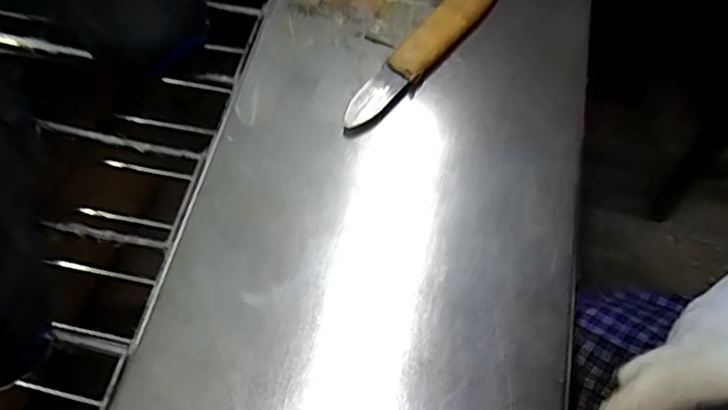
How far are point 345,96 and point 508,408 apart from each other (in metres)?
0.224

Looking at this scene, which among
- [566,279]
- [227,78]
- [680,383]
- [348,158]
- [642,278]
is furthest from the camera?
[642,278]

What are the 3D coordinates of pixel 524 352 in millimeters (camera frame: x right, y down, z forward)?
(88, 80, 343)

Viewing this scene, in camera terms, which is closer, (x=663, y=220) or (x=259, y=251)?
(x=259, y=251)

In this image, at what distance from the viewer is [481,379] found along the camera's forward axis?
13.32 inches

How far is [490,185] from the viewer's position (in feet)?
1.281

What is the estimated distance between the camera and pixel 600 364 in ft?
1.641

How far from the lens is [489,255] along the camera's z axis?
0.370 metres

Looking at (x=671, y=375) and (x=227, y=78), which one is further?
(x=227, y=78)

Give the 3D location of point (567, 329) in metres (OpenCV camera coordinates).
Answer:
(0.113, 0.068, 0.347)

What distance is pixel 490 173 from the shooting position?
0.393 meters

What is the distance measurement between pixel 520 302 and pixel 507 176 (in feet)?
0.272

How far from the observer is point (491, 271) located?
364 millimetres

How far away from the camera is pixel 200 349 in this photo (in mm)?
349

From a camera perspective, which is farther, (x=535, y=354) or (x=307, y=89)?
(x=307, y=89)

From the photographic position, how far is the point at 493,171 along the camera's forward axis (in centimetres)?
39.4

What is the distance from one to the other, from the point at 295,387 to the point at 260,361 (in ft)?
0.078

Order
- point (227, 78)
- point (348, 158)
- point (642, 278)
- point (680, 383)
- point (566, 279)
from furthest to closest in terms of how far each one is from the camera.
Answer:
point (642, 278)
point (227, 78)
point (348, 158)
point (566, 279)
point (680, 383)

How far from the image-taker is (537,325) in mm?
348

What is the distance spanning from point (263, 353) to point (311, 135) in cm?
14.5

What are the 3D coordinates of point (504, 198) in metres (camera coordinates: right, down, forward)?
(0.088, -0.004, 0.387)

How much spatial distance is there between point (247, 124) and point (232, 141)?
0.016 m

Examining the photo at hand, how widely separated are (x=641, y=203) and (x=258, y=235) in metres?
0.977
